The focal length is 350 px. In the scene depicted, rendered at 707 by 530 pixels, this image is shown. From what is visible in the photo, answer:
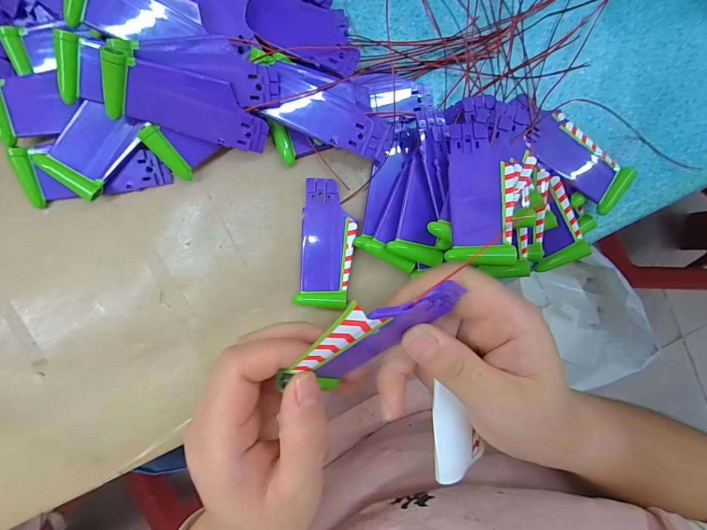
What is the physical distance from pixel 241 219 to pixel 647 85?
31.3 centimetres

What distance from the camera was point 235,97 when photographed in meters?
0.212

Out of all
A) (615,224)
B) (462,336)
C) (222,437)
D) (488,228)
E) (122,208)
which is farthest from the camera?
(615,224)

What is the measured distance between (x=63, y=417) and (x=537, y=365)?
1.016ft

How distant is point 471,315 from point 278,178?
0.162 m

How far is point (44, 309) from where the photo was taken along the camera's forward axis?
0.805 ft

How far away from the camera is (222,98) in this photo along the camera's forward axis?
21.1 cm

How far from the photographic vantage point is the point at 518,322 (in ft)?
0.511

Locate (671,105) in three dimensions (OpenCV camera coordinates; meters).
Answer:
(0.238, -0.119, 0.264)

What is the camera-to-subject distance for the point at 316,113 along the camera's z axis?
0.736 ft

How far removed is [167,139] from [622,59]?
1.057 ft

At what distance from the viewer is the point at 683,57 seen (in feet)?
0.856

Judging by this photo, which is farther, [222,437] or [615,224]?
[615,224]

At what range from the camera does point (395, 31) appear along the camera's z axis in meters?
0.248

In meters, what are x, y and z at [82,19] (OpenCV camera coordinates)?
(-0.151, -0.136, 0.196)

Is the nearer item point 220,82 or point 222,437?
point 222,437

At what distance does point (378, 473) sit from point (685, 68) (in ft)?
1.243

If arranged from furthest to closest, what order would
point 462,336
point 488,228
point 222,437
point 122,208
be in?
point 122,208 > point 488,228 > point 462,336 > point 222,437

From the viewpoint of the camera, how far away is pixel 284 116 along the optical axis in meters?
0.225

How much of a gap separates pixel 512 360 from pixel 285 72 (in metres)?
0.206

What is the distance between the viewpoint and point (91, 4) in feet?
0.640

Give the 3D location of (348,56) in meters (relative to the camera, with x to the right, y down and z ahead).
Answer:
(-0.003, -0.135, 0.229)

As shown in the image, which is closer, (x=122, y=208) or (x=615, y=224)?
(x=122, y=208)
